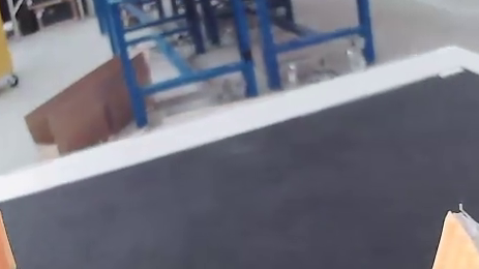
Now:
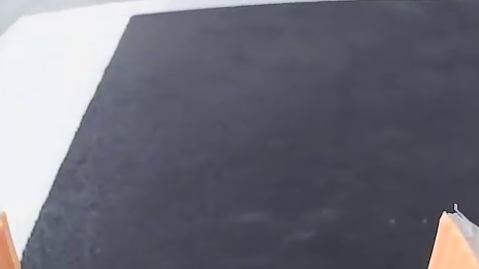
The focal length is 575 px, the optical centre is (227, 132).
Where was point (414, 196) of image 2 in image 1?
out of view
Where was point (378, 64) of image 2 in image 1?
[212, 232]
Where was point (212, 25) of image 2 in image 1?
[56, 208]
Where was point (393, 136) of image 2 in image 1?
out of view
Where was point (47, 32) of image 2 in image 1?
out of view
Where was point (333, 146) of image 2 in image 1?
out of view
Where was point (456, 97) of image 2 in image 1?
[291, 257]
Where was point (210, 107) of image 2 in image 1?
out of view
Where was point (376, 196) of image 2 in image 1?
out of view
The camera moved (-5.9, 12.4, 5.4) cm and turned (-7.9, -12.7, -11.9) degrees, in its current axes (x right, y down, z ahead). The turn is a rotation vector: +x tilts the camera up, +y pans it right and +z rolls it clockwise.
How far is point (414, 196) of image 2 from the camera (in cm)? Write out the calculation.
In image 1: out of view, so can't triangulate
Depth ≈ 44.6 cm
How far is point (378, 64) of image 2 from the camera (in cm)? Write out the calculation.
In image 1: (212, 232)
Lens distortion: too large to triangulate
Depth ≈ 68.7 cm
